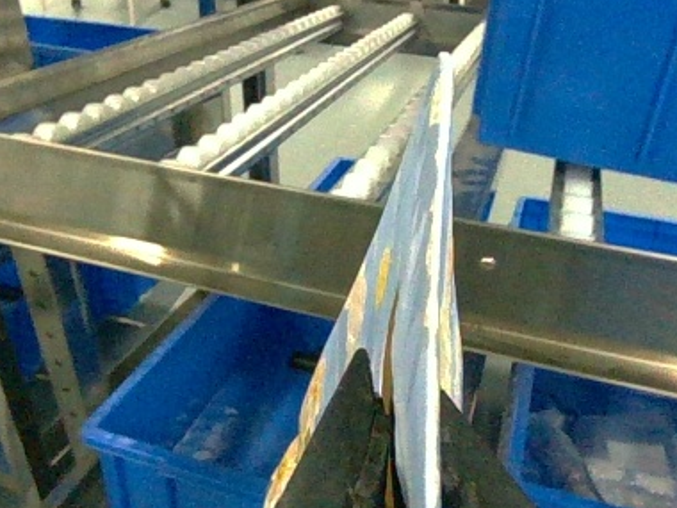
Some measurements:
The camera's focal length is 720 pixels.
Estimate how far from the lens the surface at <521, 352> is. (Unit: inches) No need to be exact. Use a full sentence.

The surface at <521, 352> appears at a camera distance of 20 in.

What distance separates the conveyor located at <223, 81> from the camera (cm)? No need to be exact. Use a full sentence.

The range from the camera to the conveyor located at <223, 81> is 99 cm.

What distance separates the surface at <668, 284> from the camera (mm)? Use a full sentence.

From where the picture was taken, the surface at <668, 284> is about 454 mm away.

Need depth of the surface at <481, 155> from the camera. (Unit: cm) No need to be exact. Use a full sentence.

The depth of the surface at <481, 155> is 66 cm.

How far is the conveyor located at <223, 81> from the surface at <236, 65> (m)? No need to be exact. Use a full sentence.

The conveyor located at <223, 81> and the surface at <236, 65> sit about 0.05 m from each other.

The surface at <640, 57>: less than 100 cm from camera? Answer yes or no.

yes

